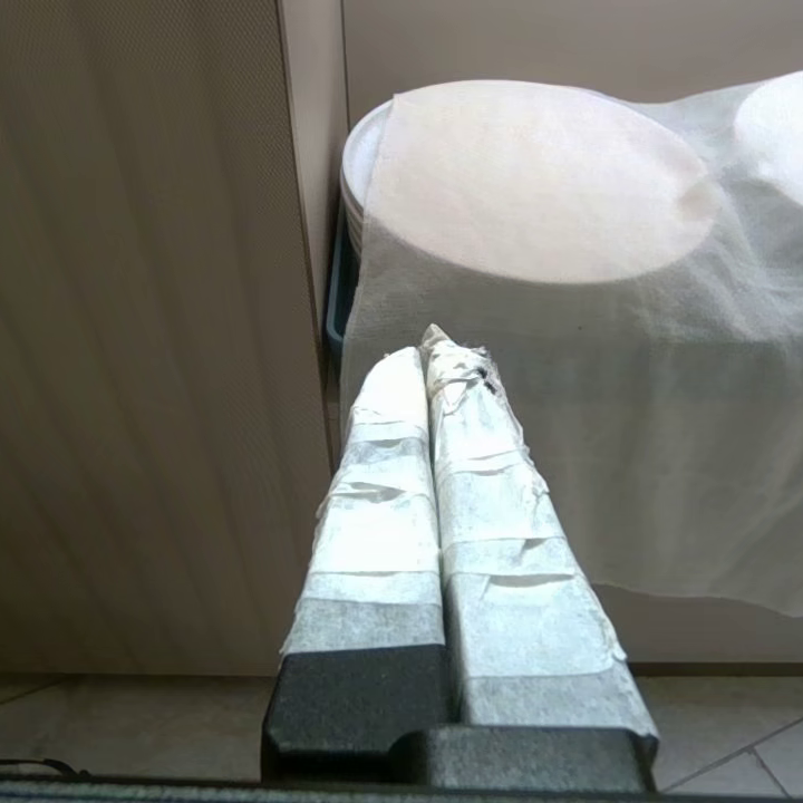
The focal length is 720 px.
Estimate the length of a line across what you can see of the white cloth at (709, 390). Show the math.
Physical size ≈ 36.4 cm
Edge pixels: (709, 93), (709, 597)
Size in pixels = 597 - 93 = 504 px
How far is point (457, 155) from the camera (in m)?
0.46
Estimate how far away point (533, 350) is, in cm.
39.4
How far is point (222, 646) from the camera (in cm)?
63.1
